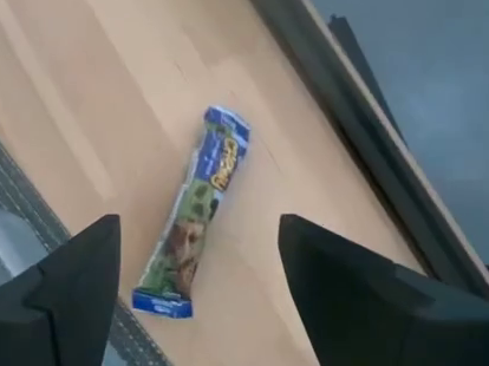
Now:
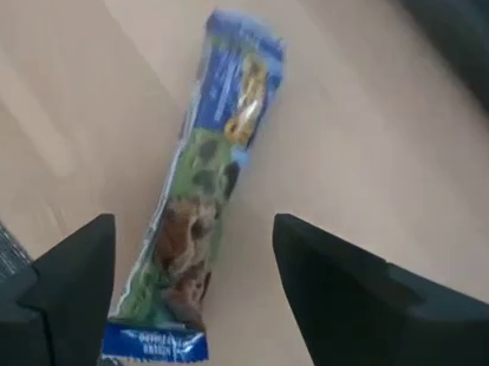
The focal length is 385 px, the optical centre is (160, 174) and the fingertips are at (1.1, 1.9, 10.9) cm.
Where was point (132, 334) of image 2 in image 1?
[149, 298]
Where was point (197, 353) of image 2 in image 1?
[186, 313]
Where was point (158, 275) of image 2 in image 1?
[167, 263]
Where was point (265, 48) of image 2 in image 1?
[238, 132]
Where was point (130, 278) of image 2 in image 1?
[149, 264]
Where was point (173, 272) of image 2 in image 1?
[176, 261]
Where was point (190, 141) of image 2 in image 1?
[191, 185]
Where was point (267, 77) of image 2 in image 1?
[238, 148]
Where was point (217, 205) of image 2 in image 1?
[204, 224]
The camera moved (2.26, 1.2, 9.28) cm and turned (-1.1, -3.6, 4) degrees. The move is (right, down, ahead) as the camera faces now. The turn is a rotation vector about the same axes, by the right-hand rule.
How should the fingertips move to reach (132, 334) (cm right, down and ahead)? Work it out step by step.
Match in image 1: (149, 298)
Lens distortion: small
With the camera's turn undone = (149, 298) rotated by (1.1, 3.6, -4) degrees = (182, 290)
Shift in x = 182 - 132 = 50 px
Pixels from centre = 182 - 160 = 22 px
Depth = (focal length · move right - pixels from centre · move ahead) / shift = (385 · 2.26 - 22 · 9.28) / 50 = (870.1 - 204.16) / 50 = 665.94 / 50 = 13.3 cm
Right of the camera = (x - centre x) · depth / focal length = (132 - 160) · 13.3 / 385 = -1.0 cm
Down from the camera = (y - centre y) · depth / focal length = (334 - 174) · 13.3 / 385 = 5.5 cm
From the fingertips = (right, down, depth) - fingertips = (-1.0, 5.5, 13.3) - (1.1, 1.9, 10.9) = (-2.1, 3.6, 2.4) cm
If I closed now, would that point be between the fingertips? no
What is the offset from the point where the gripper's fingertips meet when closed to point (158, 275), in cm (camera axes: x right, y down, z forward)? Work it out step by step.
Match in image 1: (167, 263)
Lens distortion: small
With the camera's turn undone = (167, 263) rotated by (1.1, 3.6, -4) degrees = (197, 254)
Shift in x = 197 - 158 = 39 px
Pixels from centre = 197 - 160 = 37 px
Depth = (focal length · move right - pixels from centre · move ahead) / shift = (385 · 2.26 - 37 · 9.28) / 39 = (870.1 - 343.36) / 39 = 526.74 / 39 = 13.5 cm
Right of the camera = (x - centre x) · depth / focal length = (158 - 160) · 13.5 / 385 = -0.1 cm
Down from the camera = (y - centre y) · depth / focal length = (275 - 174) · 13.5 / 385 = 3.5 cm
From the fingertips = (right, down, depth) - fingertips = (-0.1, 3.5, 13.5) - (1.1, 1.9, 10.9) = (-1.2, 1.6, 2.6) cm
If I closed now, would that point be between the fingertips? no
